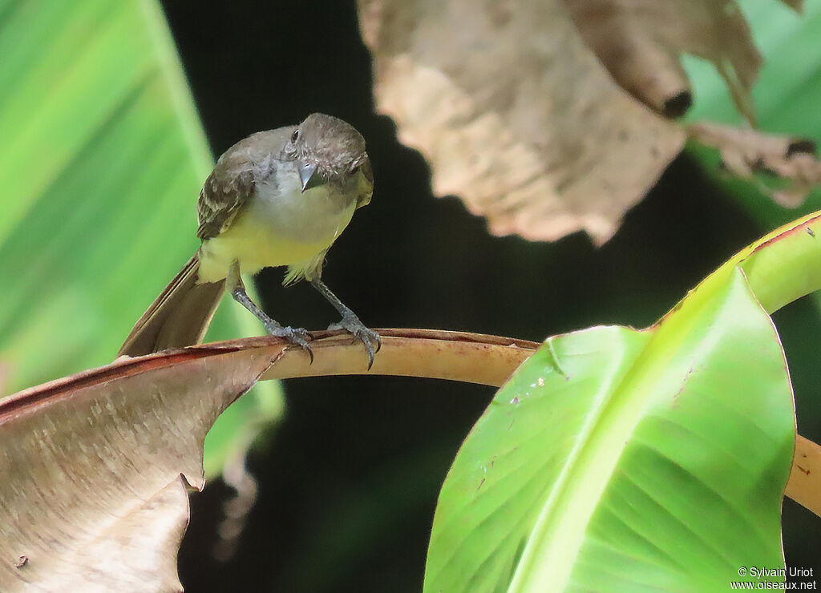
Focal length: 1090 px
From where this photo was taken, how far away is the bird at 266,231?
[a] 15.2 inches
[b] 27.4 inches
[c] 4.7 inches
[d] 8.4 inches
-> [a]
